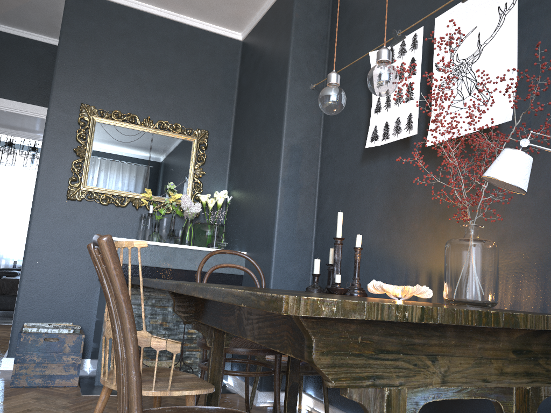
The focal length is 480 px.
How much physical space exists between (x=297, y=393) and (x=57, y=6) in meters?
3.86

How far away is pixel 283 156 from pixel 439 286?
146cm

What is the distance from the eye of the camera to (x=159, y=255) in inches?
130

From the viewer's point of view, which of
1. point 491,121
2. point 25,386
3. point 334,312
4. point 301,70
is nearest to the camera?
point 334,312

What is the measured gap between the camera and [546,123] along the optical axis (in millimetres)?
1533

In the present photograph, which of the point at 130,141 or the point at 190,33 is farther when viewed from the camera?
the point at 190,33

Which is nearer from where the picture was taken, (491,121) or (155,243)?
(491,121)

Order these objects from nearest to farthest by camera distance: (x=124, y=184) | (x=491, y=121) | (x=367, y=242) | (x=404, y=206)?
1. (x=491, y=121)
2. (x=404, y=206)
3. (x=367, y=242)
4. (x=124, y=184)

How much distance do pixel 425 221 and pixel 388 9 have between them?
4.49 feet

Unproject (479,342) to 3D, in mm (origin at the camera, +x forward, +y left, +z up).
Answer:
(1135, -484, -306)

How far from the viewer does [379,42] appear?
287 cm

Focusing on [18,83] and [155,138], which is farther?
[18,83]

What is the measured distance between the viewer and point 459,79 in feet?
6.83

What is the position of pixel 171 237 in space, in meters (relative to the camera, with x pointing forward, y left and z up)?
(3.86, 0.84, -0.19)

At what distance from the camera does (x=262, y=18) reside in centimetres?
397

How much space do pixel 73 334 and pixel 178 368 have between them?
888mm

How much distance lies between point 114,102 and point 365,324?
3.43 m

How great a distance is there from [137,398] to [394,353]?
544 millimetres

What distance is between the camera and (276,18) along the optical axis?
12.1 ft

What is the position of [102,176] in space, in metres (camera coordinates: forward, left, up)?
(3.76, 1.36, 0.30)

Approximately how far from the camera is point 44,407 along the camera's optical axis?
8.32 ft

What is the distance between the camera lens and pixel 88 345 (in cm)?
361

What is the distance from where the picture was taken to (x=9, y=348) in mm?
3396
